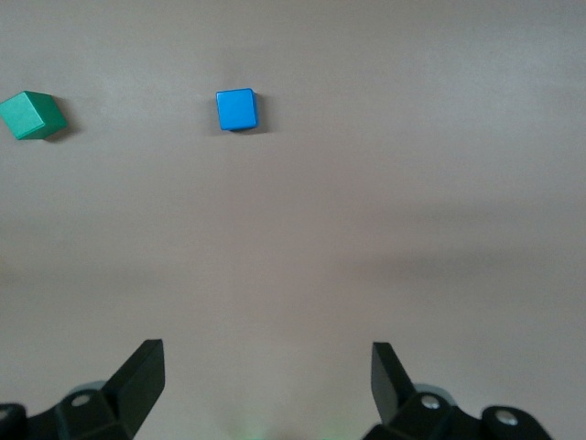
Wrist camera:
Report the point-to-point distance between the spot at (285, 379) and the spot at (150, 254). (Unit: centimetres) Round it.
32cm
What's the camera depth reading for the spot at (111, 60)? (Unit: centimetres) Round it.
50cm
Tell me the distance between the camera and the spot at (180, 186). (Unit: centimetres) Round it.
54cm
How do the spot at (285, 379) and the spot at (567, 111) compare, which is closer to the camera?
the spot at (567, 111)
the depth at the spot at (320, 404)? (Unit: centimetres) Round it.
64cm
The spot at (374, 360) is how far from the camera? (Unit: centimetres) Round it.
14cm
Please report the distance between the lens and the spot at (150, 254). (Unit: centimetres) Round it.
57cm
